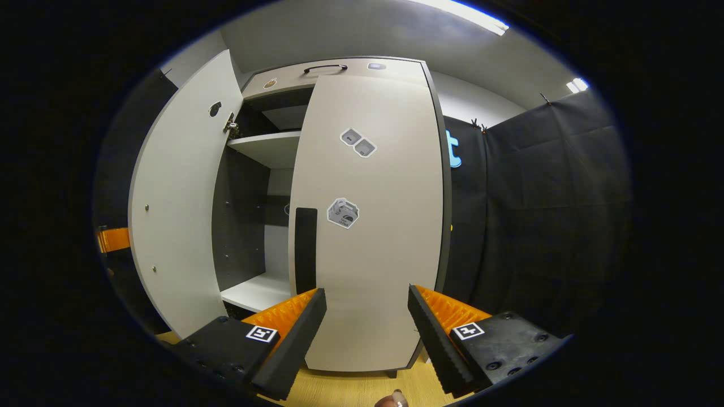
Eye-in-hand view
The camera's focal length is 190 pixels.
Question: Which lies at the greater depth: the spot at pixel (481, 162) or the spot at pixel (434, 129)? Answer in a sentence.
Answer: Measured from the camera, the farther of the spot at pixel (481, 162) and the spot at pixel (434, 129) is the spot at pixel (481, 162).

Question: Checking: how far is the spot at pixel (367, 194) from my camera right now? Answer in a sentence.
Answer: The camera is separated from the spot at pixel (367, 194) by 26.4 cm.

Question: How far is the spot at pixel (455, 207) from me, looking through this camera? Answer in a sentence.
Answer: Looking through the camera, the spot at pixel (455, 207) is about 91.2 cm away.

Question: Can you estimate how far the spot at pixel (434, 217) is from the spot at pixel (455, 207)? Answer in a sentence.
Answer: distance from the spot at pixel (455, 207) to the spot at pixel (434, 217) is roughly 75.6 cm

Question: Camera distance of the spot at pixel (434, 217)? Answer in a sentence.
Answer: The camera is separated from the spot at pixel (434, 217) by 26.9 cm.

